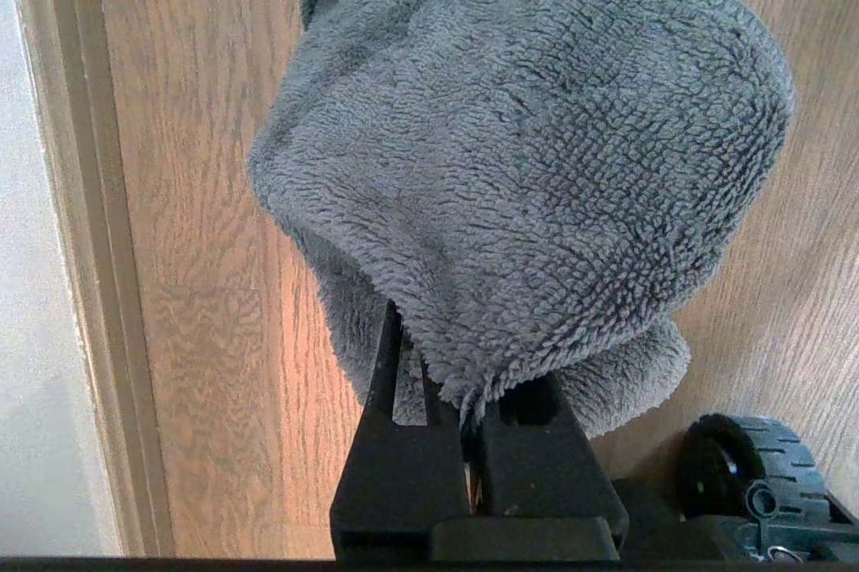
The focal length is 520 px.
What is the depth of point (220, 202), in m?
0.468
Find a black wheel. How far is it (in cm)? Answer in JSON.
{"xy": [739, 450], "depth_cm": 45.6}
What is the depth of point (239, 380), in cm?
55.4
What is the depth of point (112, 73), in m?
0.421
